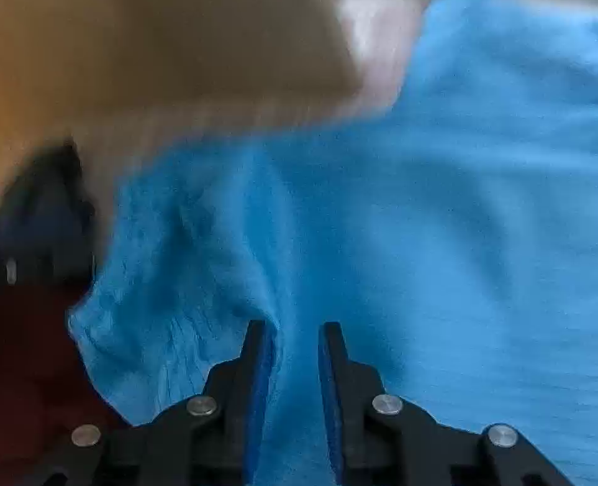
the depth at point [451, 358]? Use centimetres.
11.9 centimetres.
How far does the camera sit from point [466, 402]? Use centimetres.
11.4 centimetres.
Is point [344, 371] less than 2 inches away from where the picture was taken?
No.
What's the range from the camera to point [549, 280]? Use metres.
0.118 metres.
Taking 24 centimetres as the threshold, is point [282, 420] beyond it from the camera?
No.
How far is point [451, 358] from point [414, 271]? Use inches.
1.3 inches.
